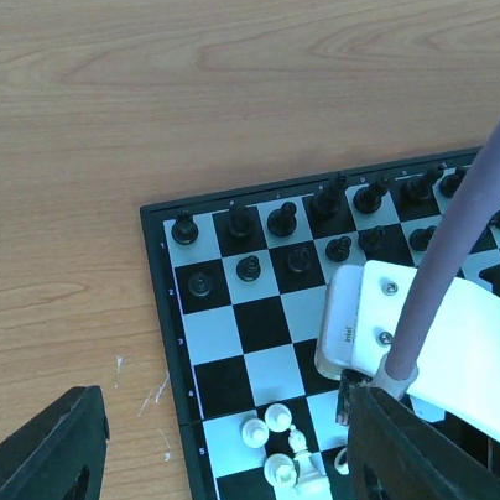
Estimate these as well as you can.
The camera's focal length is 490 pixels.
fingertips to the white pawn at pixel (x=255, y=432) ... 7.9 inches.
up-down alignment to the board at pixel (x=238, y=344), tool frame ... 4.4 inches down.
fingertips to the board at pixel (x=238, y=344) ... 8.2 inches.
